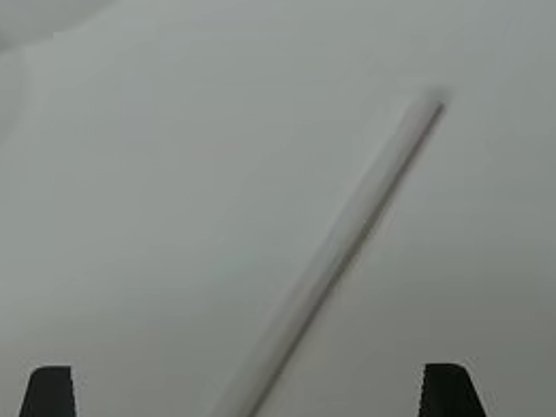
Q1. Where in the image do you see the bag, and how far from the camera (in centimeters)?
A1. not in this picture

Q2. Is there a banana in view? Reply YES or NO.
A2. NO

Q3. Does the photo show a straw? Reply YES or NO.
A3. YES

